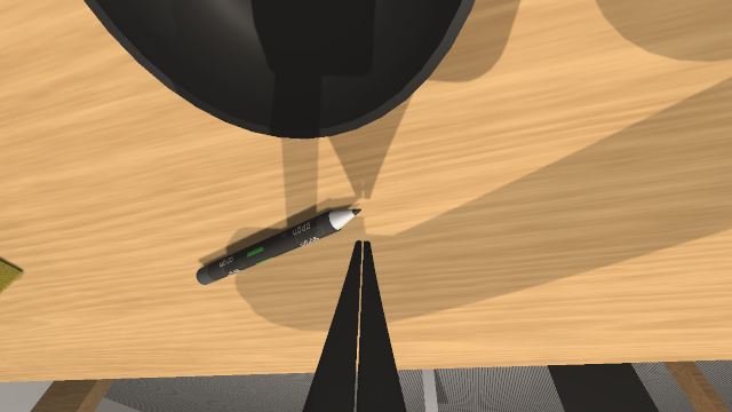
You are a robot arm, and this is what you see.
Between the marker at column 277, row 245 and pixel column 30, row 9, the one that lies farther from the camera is the marker at column 277, row 245.
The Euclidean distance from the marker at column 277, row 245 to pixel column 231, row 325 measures 0.143 m.
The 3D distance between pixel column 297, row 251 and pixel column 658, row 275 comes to 0.220 m.
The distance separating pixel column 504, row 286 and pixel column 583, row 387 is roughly 1.937 m.
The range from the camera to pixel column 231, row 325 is 0.253 m.
